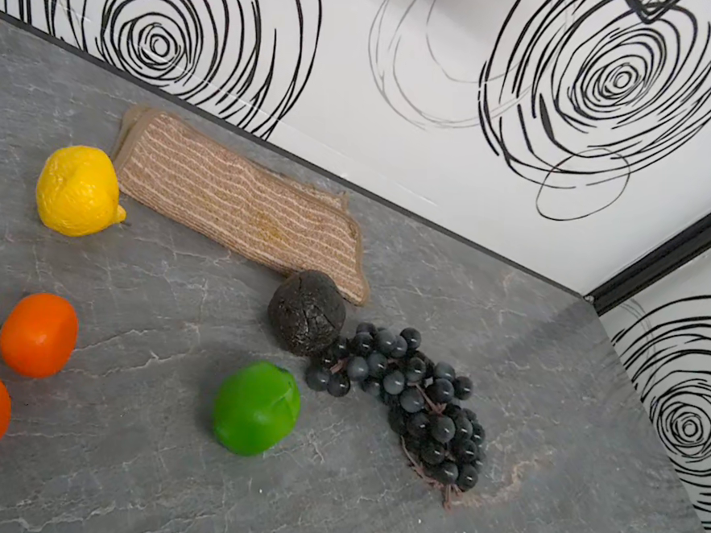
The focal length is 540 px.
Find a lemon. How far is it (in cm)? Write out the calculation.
Pixel: (75, 190)
Endpoints: (66, 148), (87, 233)
Size in pixels = sqrt((87 - 66)^2 + (233 - 148)^2) = 88 px
True size ≈ 5.3 cm
Distance = focal length * true size / size in pixels = 540 * 5.3 / 88 = 32.5 cm
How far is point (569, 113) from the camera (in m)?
0.636
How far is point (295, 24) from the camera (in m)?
0.535
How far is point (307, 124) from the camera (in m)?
0.613
